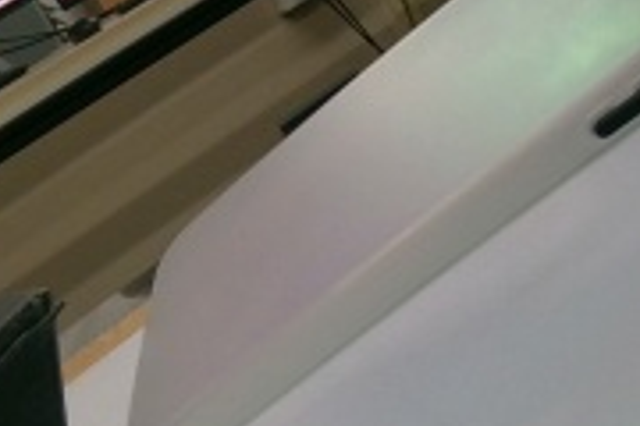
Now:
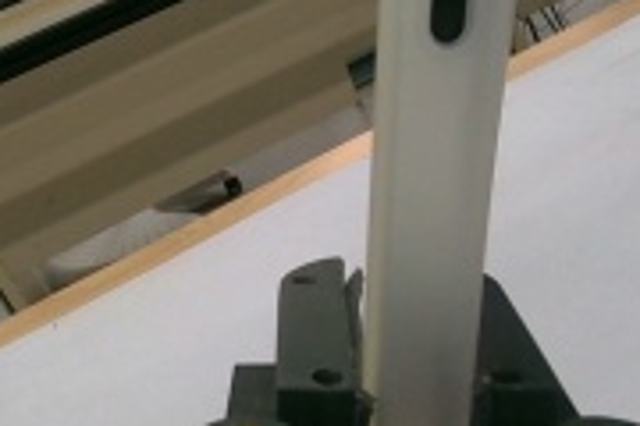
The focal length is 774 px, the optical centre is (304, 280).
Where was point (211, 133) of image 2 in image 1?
[158, 215]
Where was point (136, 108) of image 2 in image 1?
[80, 204]
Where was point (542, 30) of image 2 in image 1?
hidden
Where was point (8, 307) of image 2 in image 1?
out of view
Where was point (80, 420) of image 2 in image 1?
out of view
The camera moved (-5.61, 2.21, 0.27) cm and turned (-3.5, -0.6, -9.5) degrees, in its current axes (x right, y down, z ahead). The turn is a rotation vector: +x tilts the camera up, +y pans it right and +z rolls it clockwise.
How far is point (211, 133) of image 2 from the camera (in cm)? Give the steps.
In image 1: (158, 215)
Lens distortion: small
Without the rotation = (158, 215) rotated by (3.5, 0.6, 9.5) degrees = (182, 145)
Parallax in x = 182 - 211 = -29 px
Pixels from centre = 182 - 304 = -122 px
Depth = (focal length * move right - pixels from centre * move ahead) / parallax = (774 * (-5.61) - (-122) * 0.27) / (-29) = (-4342.14 - (-32.94)) / (-29) = -4309.2 / (-29) = 148.6 cm
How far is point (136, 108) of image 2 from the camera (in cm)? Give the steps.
In image 1: (80, 204)
Lens distortion: small
Without the rotation = (80, 204) rotated by (3.5, 0.6, 9.5) degrees = (106, 121)
Parallax in x = 106 - 136 = -30 px
Pixels from centre = 106 - 304 = -198 px
Depth = (focal length * move right - pixels from centre * move ahead) / parallax = (774 * (-5.61) - (-198) * 0.27) / (-30) = (-4342.14 - (-53.46)) / (-30) = -4288.68 / (-30) = 143.0 cm
